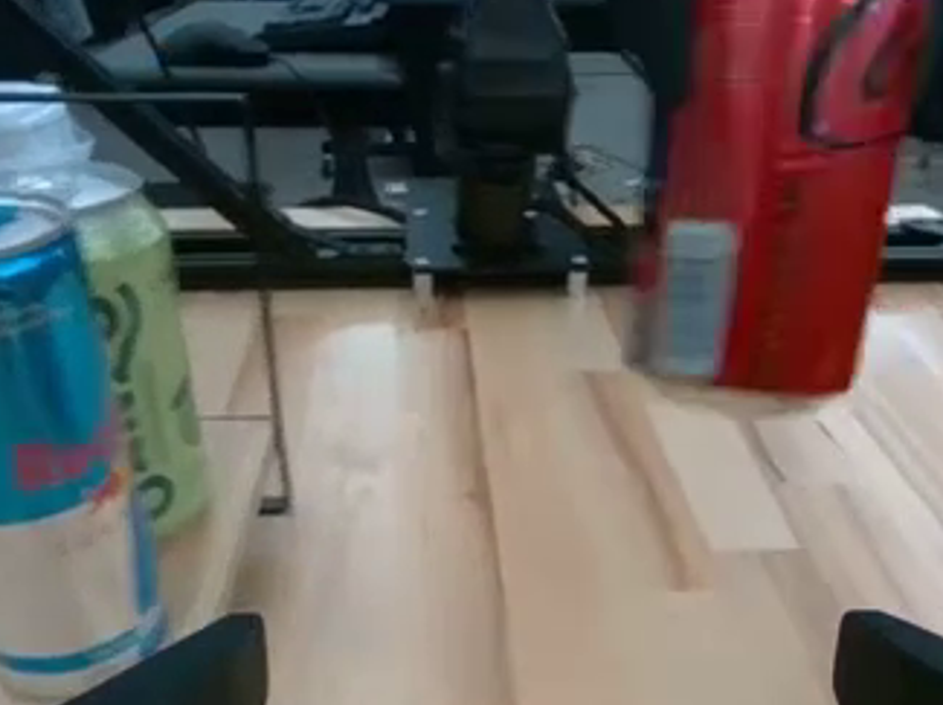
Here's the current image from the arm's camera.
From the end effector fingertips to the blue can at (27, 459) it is 170 mm.
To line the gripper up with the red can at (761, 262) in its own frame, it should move 62 mm right and 25 mm up.
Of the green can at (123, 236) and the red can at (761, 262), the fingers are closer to the red can.
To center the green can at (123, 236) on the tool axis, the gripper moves 115 mm left and 27 mm up.
